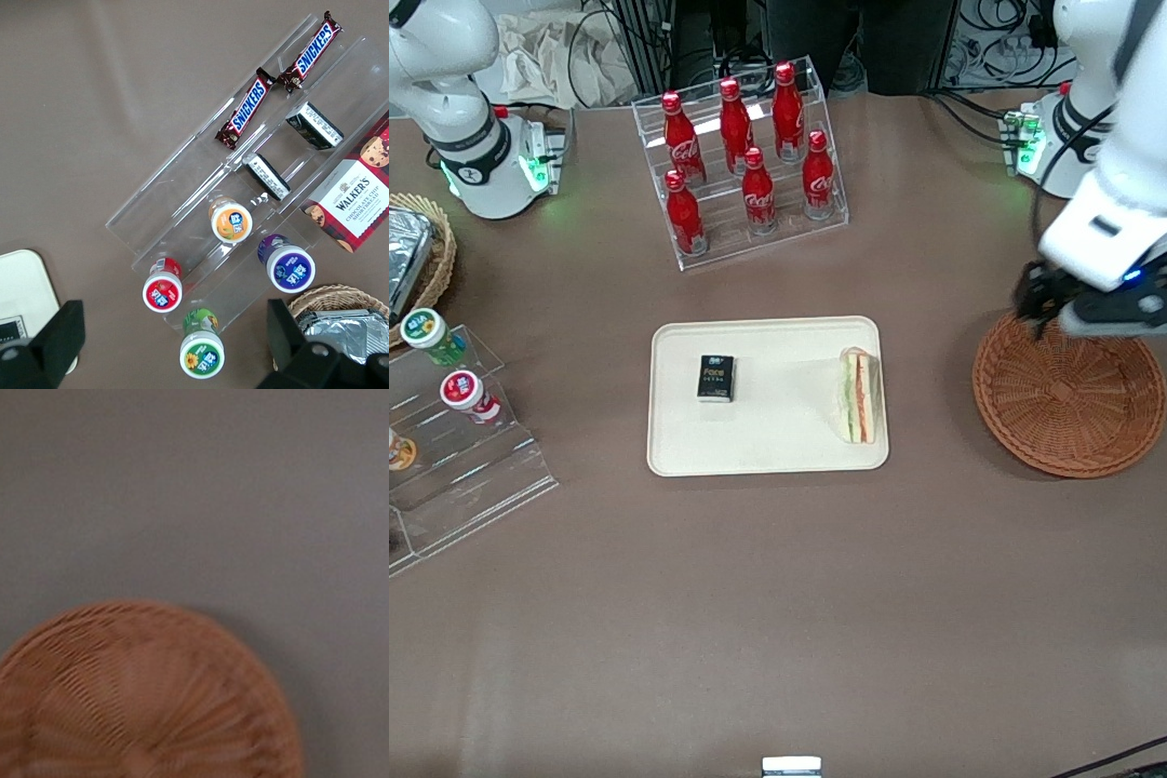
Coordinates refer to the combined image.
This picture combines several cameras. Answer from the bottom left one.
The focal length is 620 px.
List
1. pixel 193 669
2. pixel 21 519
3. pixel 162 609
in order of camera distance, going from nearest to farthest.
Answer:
pixel 162 609
pixel 193 669
pixel 21 519

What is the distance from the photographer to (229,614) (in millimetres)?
565

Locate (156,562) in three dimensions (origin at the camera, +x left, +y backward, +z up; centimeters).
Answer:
(3.4, -57.7, 1.8)

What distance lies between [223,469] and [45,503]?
16.8cm

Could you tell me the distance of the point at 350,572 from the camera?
549 millimetres

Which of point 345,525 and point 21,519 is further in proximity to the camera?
point 21,519

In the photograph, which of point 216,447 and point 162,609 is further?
point 216,447

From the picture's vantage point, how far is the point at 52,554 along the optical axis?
0.592 metres

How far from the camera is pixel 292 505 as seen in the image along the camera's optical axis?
0.558 metres

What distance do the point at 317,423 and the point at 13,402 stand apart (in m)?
0.281

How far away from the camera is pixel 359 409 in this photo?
1.807ft

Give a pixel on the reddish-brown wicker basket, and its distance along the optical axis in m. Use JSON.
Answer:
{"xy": [135, 767], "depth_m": 0.565}

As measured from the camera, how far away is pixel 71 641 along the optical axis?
555mm

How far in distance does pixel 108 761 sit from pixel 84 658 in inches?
3.83

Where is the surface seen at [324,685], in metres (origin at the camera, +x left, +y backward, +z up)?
(-0.118, -0.551, -0.093)

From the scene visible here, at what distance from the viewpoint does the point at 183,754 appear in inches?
21.95

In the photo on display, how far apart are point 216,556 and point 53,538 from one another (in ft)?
0.505

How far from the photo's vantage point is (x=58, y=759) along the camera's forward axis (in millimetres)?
577
